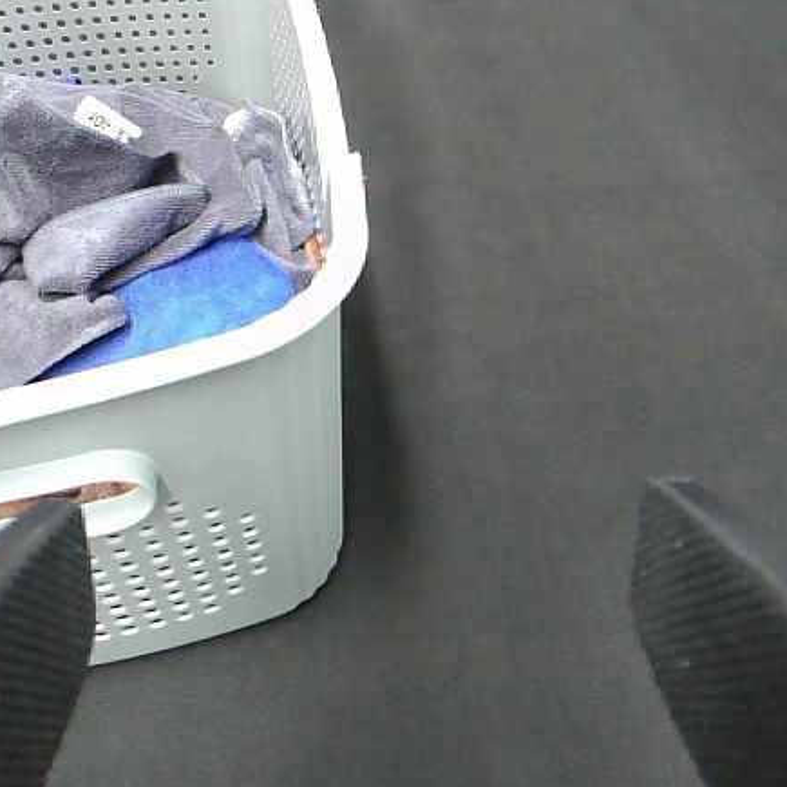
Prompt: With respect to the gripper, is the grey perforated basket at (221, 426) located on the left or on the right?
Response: Left

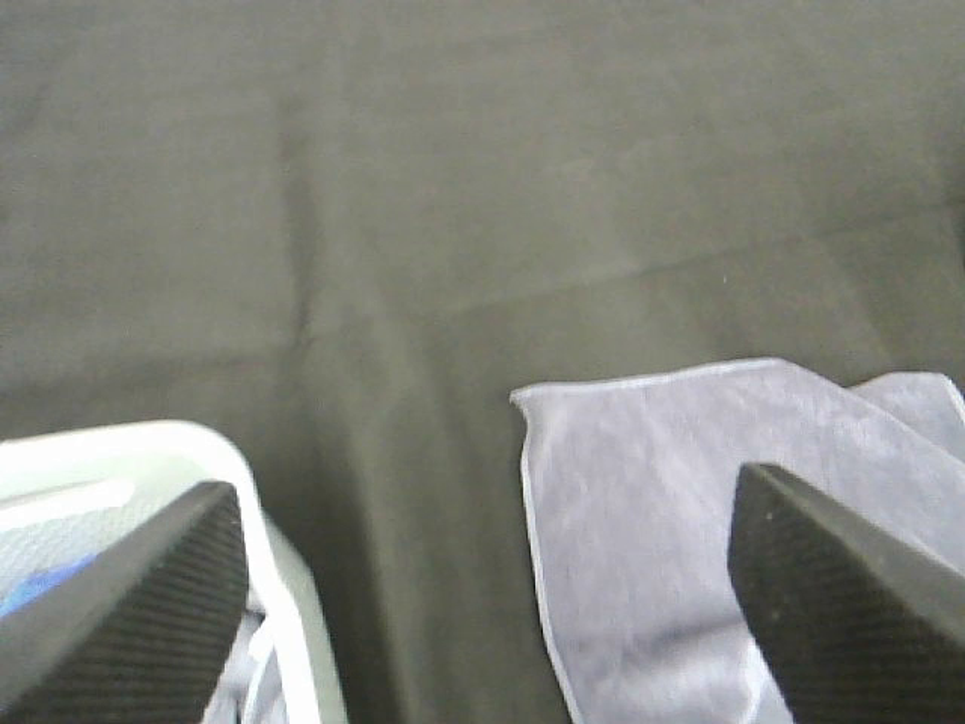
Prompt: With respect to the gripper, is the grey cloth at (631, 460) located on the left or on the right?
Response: Right

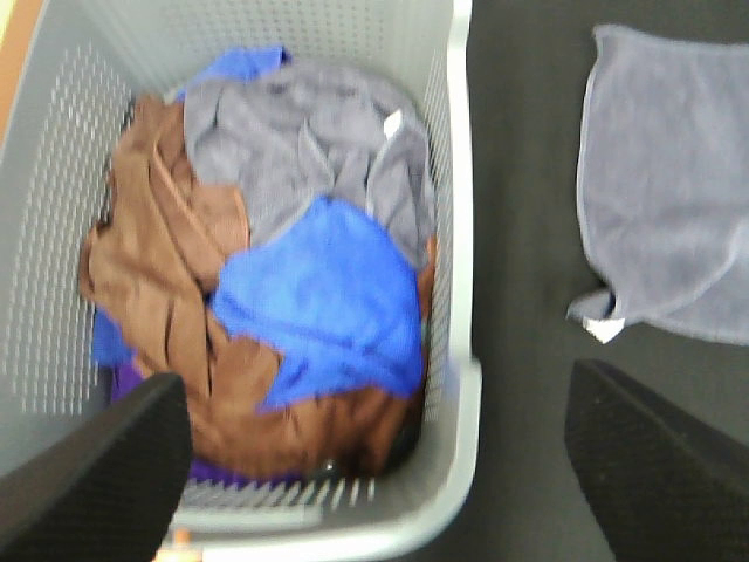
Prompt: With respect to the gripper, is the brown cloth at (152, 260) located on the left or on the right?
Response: Left

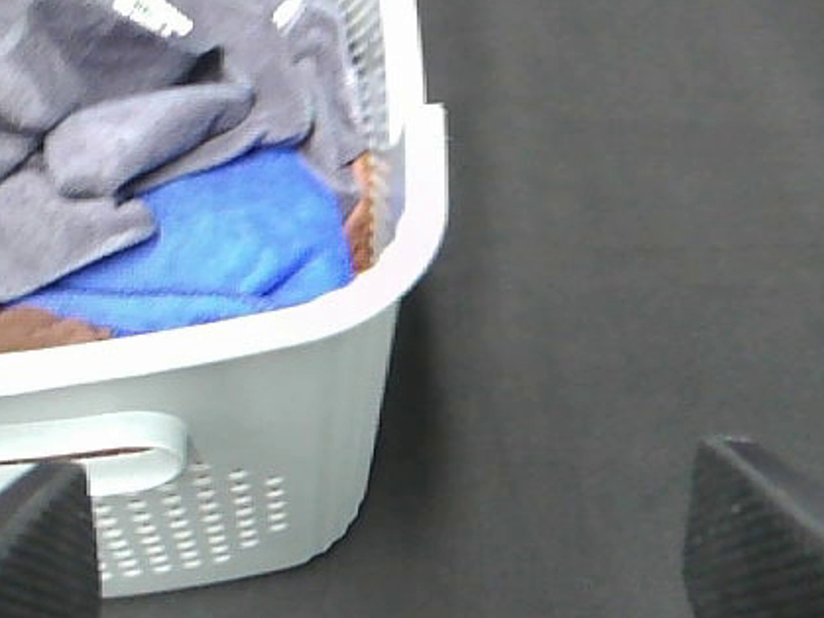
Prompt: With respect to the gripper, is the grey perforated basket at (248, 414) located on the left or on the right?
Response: Left

